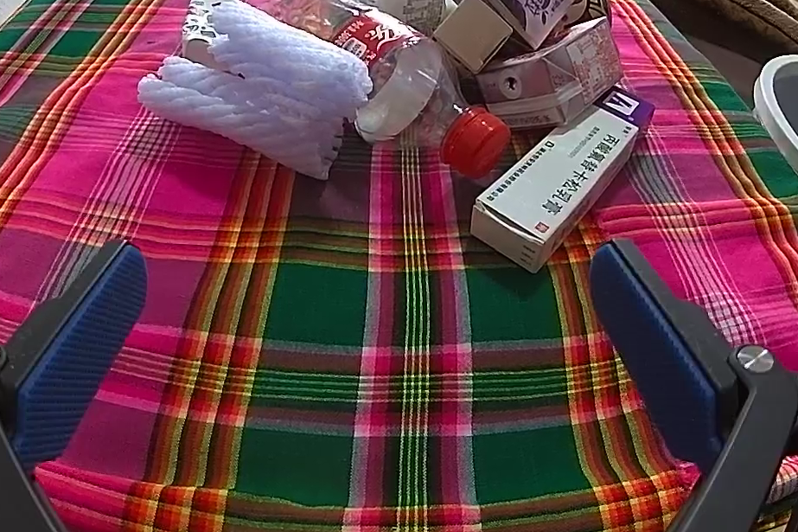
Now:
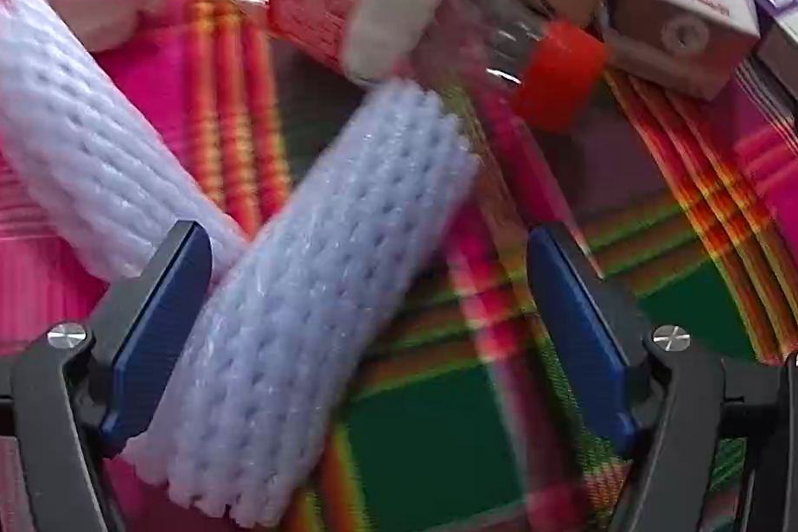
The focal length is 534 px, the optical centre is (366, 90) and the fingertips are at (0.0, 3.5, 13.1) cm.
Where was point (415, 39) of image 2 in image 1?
[409, 121]
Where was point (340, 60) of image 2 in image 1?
[355, 123]
